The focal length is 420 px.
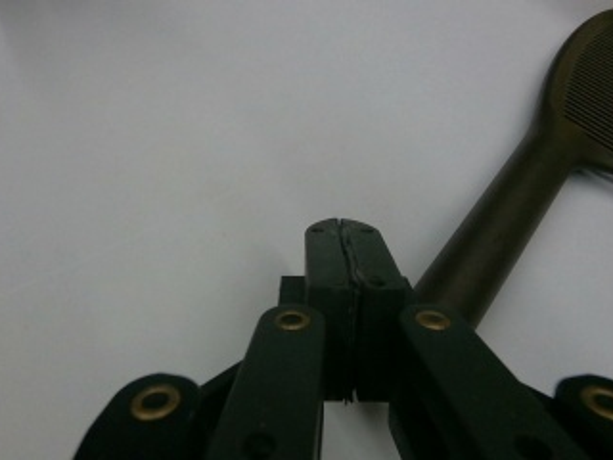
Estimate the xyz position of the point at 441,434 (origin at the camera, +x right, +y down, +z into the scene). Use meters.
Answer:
(0.017, 0.026, 0.054)

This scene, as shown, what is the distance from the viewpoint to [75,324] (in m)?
0.120

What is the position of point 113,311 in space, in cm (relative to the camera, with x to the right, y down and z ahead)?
(-5.7, 2.4, 12.2)

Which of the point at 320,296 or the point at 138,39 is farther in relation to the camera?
the point at 138,39

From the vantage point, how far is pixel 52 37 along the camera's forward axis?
18.1 centimetres

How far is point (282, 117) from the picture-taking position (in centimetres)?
16.0

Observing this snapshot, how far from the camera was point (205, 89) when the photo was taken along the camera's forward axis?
167mm

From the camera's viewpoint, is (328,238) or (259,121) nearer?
(328,238)

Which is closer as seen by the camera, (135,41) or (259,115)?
(259,115)

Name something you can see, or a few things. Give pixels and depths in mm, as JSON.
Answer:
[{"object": "black comb", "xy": [606, 87], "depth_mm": 160}]

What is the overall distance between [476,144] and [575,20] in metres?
0.097

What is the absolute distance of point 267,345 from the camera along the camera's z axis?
0.206 ft

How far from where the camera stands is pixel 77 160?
0.149 m

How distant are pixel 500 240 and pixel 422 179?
0.127 feet

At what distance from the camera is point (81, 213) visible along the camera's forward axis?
13.8 centimetres

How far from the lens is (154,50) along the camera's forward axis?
0.583 ft

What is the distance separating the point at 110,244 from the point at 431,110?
127 millimetres

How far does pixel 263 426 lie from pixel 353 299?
3.3cm
